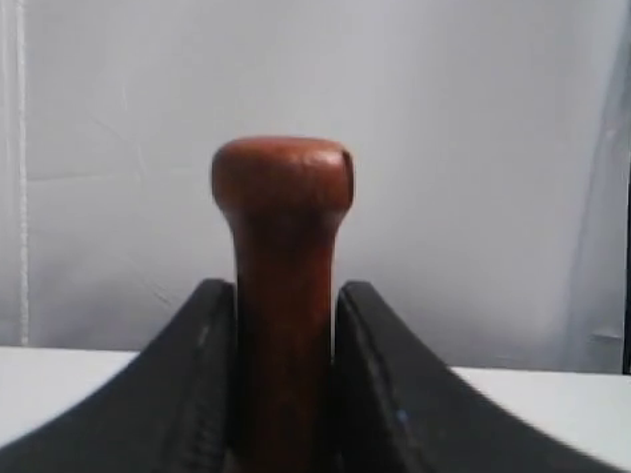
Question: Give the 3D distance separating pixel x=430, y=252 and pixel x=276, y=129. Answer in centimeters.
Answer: About 19.7 cm

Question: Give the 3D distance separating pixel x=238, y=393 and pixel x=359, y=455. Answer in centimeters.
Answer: About 1.9 cm

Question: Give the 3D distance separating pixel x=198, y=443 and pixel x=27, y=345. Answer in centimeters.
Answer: About 72.8 cm

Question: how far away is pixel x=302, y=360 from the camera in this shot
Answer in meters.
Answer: About 0.089 m

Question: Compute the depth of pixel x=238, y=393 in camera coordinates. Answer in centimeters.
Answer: About 7.9 cm

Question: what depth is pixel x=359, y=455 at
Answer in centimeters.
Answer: About 6.5 cm

